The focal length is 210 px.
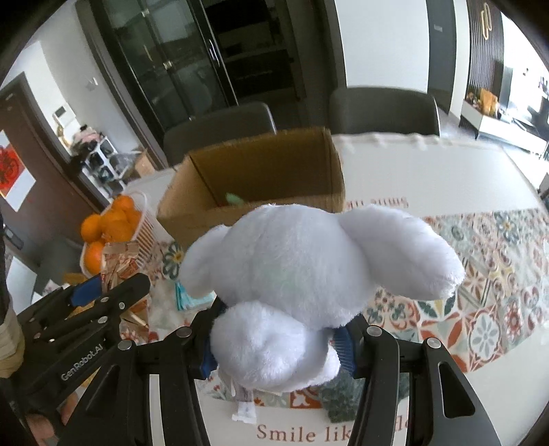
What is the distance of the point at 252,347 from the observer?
0.214 feet

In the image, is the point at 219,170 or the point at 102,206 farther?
the point at 102,206

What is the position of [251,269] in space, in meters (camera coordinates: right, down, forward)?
(-0.010, 0.020, 0.087)

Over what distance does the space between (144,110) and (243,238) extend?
1799 millimetres

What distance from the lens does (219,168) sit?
35.4cm

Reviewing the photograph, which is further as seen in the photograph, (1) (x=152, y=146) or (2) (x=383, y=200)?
(1) (x=152, y=146)

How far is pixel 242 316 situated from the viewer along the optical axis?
7.4 centimetres

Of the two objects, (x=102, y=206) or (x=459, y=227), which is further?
(x=102, y=206)

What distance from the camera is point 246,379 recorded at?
2.47 inches

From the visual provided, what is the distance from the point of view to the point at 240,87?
267.0cm

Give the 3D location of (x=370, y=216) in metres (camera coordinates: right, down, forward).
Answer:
(0.040, -0.003, 0.082)

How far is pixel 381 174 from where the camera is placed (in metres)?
0.413

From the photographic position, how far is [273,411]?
20.1 cm

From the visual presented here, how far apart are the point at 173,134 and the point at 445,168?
0.784 m

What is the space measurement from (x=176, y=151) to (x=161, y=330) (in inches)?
21.11

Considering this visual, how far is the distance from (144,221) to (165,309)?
0.620 ft

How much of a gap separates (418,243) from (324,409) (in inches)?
10.56

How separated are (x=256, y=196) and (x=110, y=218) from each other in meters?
0.333

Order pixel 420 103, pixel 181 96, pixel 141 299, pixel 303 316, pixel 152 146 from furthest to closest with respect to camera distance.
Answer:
1. pixel 152 146
2. pixel 181 96
3. pixel 420 103
4. pixel 141 299
5. pixel 303 316

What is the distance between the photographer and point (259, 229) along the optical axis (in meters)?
0.095

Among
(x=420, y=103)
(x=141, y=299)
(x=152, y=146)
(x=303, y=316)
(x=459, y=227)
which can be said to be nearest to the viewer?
(x=303, y=316)

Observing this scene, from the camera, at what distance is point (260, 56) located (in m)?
2.294

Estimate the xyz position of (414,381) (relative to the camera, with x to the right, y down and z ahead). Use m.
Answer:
(0.055, 0.061, 0.051)
